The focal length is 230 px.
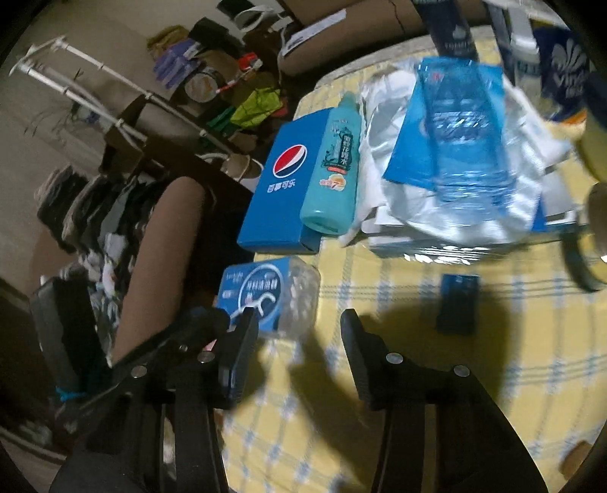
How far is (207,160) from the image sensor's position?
96.8 centimetres

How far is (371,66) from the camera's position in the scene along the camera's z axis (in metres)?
0.257

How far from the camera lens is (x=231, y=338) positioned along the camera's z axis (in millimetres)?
91

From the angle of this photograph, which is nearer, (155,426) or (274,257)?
(155,426)

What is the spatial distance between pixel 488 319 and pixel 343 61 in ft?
2.919

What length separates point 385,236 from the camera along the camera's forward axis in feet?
0.425

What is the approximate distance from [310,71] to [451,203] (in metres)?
0.890

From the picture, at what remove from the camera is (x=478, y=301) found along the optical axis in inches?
3.90

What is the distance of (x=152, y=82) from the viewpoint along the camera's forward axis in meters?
1.059

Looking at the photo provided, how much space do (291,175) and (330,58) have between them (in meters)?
0.741

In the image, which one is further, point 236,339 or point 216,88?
point 216,88

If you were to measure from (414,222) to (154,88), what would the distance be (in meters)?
1.820

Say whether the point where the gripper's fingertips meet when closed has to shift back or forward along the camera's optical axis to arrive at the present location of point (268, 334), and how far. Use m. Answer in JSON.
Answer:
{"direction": "forward", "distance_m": 0.023}

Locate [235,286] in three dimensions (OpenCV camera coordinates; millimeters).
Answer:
(-50, 27, 176)

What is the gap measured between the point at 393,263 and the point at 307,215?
0.070 meters

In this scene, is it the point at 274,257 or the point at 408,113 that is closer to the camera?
the point at 408,113

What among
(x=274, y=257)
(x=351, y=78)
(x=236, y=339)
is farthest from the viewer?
(x=351, y=78)

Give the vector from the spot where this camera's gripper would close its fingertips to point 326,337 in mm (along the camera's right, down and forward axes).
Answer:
(18, 23, 25)

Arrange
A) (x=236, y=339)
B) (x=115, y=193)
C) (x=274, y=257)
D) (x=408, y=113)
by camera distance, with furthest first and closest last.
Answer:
(x=115, y=193) → (x=274, y=257) → (x=408, y=113) → (x=236, y=339)

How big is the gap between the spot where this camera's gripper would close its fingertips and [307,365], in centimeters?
5.1

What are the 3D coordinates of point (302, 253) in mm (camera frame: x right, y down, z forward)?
(3, 1, 194)

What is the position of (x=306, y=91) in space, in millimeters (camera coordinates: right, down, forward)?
(33, -685, 834)

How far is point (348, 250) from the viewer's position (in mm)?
171

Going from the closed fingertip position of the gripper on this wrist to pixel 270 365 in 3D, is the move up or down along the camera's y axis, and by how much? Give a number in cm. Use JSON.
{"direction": "down", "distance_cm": 5.6}

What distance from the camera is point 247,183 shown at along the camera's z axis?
927mm

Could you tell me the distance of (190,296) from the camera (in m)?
0.595

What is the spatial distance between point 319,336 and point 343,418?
0.204 ft
